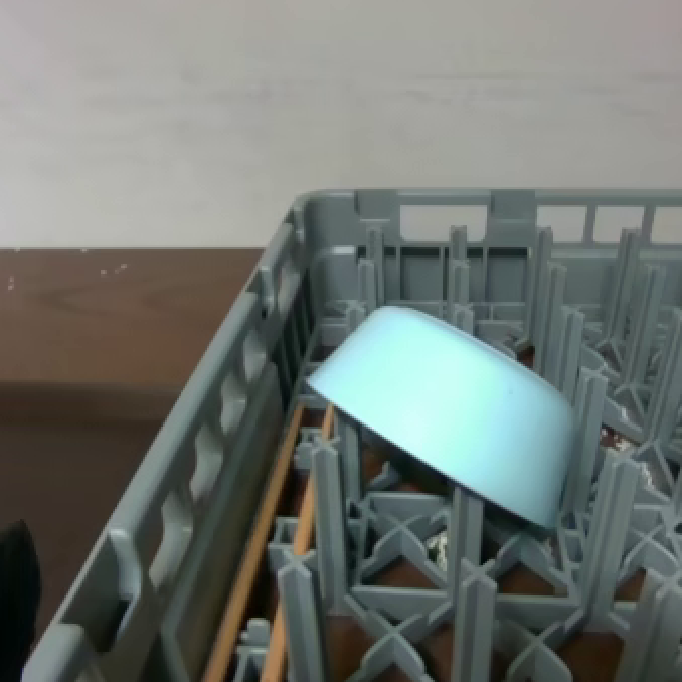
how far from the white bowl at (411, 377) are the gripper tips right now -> Approx. 0.143 m.
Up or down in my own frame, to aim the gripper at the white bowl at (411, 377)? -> Down.
